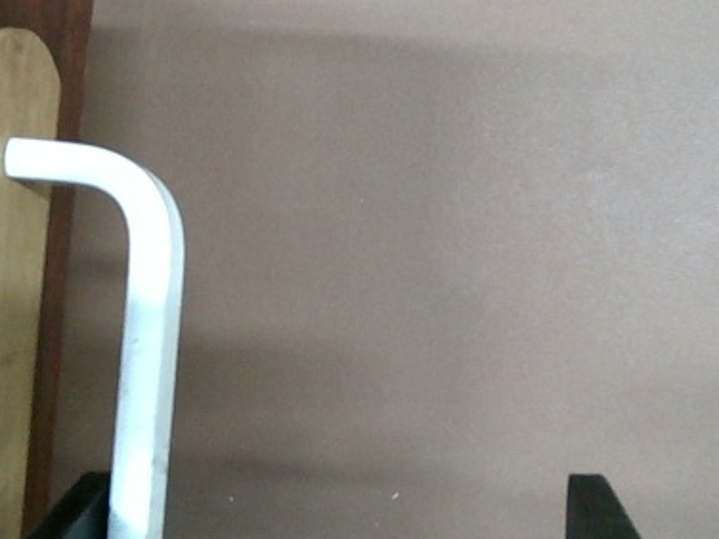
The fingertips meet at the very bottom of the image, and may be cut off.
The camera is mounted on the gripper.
Query: Homework: in the wrist camera image, how far above or below the gripper axis is the handle near column 144, row 411?
Result: 34 millimetres up
Query: How should I move, left or right, to get my gripper in line with the handle near column 144, row 411?
Result: Left
